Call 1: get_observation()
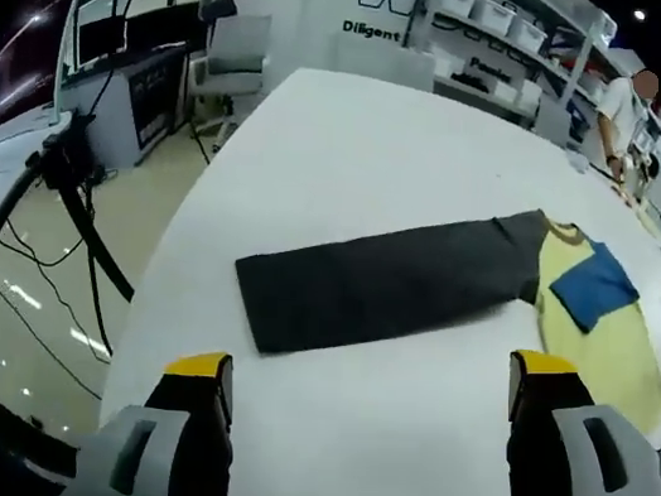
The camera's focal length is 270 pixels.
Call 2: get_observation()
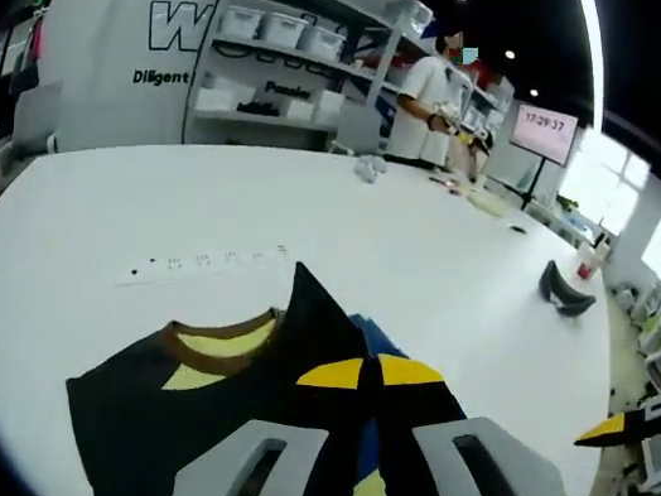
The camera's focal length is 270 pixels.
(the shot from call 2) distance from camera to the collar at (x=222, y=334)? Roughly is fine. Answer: 252 mm.
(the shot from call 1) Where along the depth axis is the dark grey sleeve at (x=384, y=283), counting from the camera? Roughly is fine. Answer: 231 mm.
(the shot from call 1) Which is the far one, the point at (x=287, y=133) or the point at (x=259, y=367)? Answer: The point at (x=287, y=133).
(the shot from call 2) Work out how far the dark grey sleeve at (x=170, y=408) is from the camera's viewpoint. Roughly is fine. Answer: 165 mm.
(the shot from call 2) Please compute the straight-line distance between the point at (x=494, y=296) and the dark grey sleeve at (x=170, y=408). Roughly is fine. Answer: 542 mm.
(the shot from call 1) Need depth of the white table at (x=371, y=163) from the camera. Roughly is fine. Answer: 376 mm.
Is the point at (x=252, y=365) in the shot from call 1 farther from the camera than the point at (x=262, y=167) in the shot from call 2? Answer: No.
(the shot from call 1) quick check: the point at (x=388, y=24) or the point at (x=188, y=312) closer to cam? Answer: The point at (x=188, y=312).
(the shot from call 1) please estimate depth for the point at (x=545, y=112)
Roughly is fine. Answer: 1513 mm.
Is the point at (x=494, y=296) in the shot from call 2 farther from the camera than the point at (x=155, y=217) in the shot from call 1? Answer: No.
